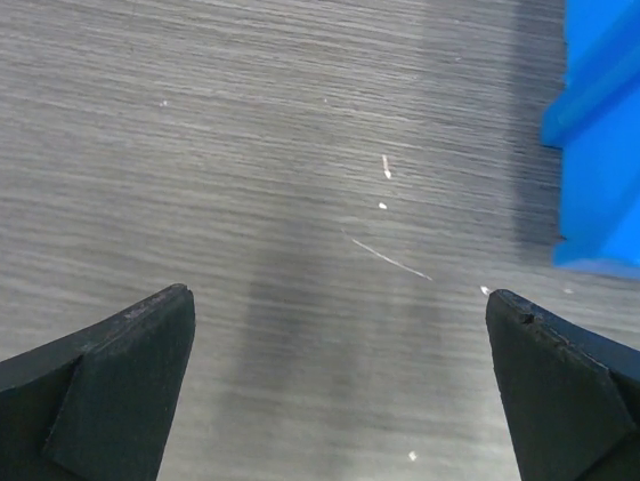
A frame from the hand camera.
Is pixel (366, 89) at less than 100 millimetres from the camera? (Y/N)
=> N
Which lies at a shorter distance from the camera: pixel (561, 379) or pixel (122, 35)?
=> pixel (561, 379)
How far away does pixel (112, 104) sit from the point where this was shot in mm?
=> 218 millimetres
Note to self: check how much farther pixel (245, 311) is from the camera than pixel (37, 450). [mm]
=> 124 millimetres
